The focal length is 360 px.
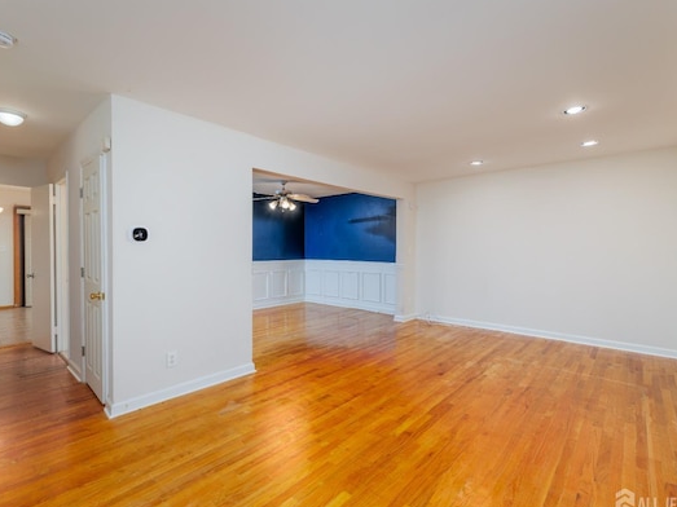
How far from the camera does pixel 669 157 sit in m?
4.37

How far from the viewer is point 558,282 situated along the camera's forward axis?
5199 mm

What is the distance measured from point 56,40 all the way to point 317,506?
118 inches

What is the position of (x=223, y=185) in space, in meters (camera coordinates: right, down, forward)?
(-1.16, -0.68, 3.61)

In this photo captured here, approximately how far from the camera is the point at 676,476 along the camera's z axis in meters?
2.18

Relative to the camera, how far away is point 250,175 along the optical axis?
3.86m

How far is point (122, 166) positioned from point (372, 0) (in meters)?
2.30

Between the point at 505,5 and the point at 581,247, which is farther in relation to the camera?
the point at 581,247

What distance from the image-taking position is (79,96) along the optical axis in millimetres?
2856

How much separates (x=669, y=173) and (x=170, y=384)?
604cm

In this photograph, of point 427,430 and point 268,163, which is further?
point 268,163

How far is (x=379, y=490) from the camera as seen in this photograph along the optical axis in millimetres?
2040

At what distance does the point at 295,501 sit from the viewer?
196cm

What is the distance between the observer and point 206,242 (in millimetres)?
3497

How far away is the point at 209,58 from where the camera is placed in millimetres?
2301

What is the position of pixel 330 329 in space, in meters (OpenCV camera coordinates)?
(-0.13, 1.27, 6.04)

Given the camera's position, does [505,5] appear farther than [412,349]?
No

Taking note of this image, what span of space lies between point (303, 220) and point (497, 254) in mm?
4844

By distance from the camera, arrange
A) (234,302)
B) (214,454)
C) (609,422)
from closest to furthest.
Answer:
(214,454) → (609,422) → (234,302)

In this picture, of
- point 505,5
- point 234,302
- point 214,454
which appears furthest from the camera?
point 234,302

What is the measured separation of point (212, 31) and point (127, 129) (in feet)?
4.60

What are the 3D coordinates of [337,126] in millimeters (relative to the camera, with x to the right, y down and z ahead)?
(-14, -1256, 3548)

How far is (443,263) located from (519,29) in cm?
471
